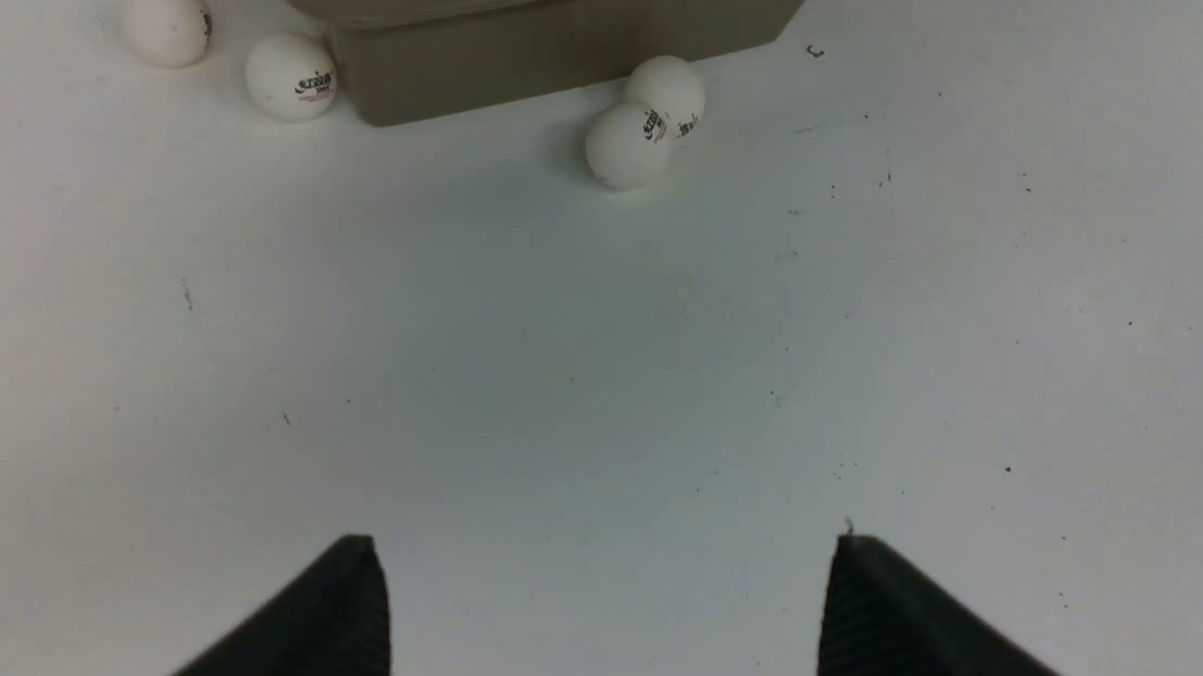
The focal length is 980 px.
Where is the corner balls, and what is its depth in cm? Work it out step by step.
Position in the image: (289, 76)
Edges: (284, 32), (297, 122)
Span in the image = sqrt((297 - 284)^2 + (122 - 32)^2) = 91 px
Real span: about 4.1 cm
Distance = focal length * real span / span in the image = 980 * 4.1 / 91 = 44.2 cm
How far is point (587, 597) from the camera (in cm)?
35.1
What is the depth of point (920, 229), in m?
0.485
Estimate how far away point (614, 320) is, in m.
0.423
